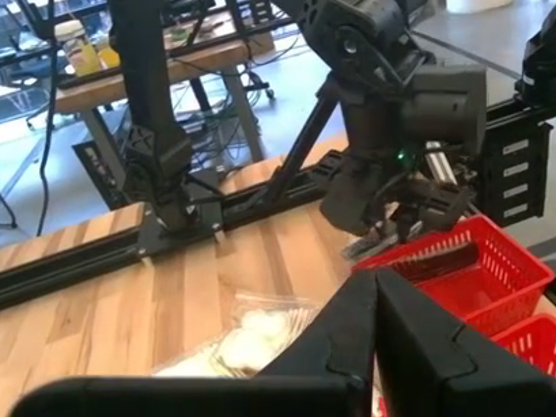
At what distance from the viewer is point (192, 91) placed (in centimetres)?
330.0

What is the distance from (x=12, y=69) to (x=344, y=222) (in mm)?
4814

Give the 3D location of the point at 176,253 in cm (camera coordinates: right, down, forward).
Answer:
(-14.3, 6.4, 65.6)

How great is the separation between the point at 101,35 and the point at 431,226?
186.4cm

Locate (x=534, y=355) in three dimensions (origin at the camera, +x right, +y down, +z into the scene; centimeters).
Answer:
(20.7, 11.9, 32.8)

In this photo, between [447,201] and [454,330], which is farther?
[447,201]

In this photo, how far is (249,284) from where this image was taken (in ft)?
1.807

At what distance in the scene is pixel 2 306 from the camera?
2.191 feet

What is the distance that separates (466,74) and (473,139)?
54 millimetres

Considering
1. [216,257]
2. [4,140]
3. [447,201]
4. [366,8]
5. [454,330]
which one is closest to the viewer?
[454,330]

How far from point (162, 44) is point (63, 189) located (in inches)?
117.72

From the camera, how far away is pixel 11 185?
3.470 meters

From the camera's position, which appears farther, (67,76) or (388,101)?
(67,76)

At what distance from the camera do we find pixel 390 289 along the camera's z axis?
0.287 ft

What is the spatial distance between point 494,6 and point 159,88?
4.379m

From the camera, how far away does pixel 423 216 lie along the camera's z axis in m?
0.419

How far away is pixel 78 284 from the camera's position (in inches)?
26.17

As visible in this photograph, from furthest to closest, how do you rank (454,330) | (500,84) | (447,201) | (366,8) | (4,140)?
(4,140)
(500,84)
(447,201)
(366,8)
(454,330)

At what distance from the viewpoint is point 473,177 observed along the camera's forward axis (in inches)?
26.73

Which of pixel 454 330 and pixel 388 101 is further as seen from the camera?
pixel 388 101

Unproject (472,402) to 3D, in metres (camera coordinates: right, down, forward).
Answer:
(0.022, 0.022, 0.047)

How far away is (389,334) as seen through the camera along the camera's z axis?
0.081 metres

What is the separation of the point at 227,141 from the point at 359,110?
8.420 ft
